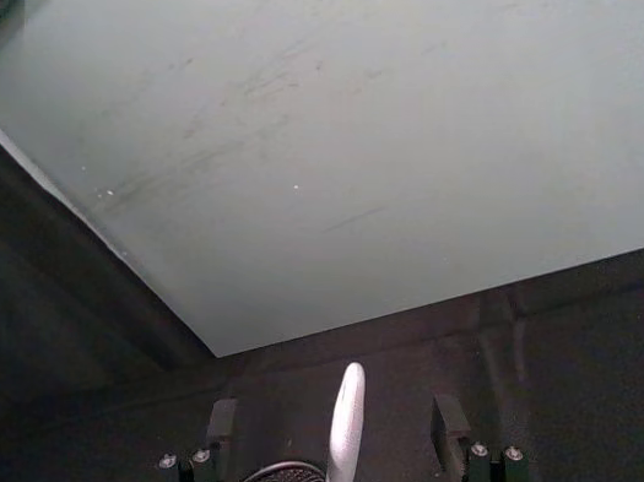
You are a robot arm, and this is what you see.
What's the range from the camera to the point at (638, 282) in cm? No need to be exact. Return JSON.
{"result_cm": 33}

What's the range from the camera to the point at (0, 157) in cm? No need to be exact. Return JSON.
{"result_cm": 80}

What's the range from the camera to the point at (222, 201) in cm? No need to be exact. Return JSON.
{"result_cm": 80}

What's the range from the camera to the point at (163, 366) in cm? No need to be exact. Return JSON.
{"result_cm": 99}

What's the range from the camera to the point at (388, 450) in cm? No need to be exact. Return JSON.
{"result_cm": 35}

What's the range from the camera to the point at (557, 146) in cm? No need to be exact. Return JSON.
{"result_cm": 63}

Tell me how far into the scene the point at (372, 226) sits, measured from the camera. Answer in cm. No need to be exact. Return JSON.
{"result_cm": 77}

